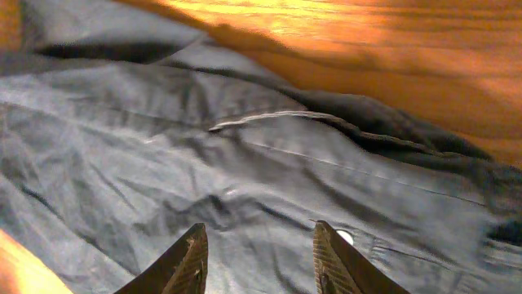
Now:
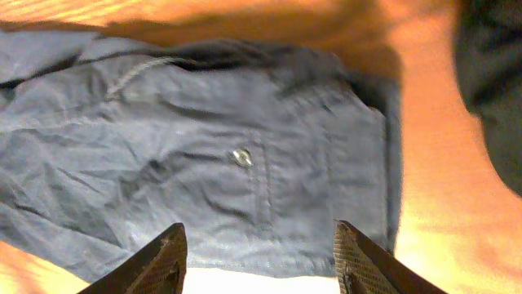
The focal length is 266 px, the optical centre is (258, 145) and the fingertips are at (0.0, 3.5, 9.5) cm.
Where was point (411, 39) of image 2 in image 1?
out of view
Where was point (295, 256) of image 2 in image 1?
out of view
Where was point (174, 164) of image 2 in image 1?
[244, 213]
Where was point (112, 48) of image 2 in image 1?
[226, 64]
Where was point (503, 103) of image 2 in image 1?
out of view
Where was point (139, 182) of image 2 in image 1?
[191, 217]
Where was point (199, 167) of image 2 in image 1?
[279, 229]
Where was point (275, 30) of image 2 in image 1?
[440, 110]
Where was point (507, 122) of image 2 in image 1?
out of view
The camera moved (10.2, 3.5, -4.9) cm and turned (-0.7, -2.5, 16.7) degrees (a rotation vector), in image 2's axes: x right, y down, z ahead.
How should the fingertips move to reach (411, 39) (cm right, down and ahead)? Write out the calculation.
In image 1: out of view, so can't triangulate
Estimated depth ≈ 19.5 cm
Right of the camera ≈ 11.4 cm
Down from the camera ≈ -7.9 cm
Offset = (right, down, depth) - fingertips = (11.4, -7.9, 19.5) - (0.0, 3.5, 9.5) = (11.4, -11.4, 10.0) cm
Would closing now pinch that exact spot? no
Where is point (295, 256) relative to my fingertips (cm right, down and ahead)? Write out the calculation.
In image 1: out of view, so can't triangulate
Estimated depth ≈ 25.1 cm
Right of the camera = (x - centre x) · depth / focal length = (295 - 258) · 25.1 / 266 = 3.5 cm
Down from the camera = (y - centre y) · depth / focal length = (256 - 145) · 25.1 / 266 = 10.5 cm
Offset = (right, down, depth) - fingertips = (3.5, 10.5, 25.1) - (0.0, 3.5, 9.5) = (3.5, 7.0, 15.6) cm
Would closing now pinch that exact spot? no
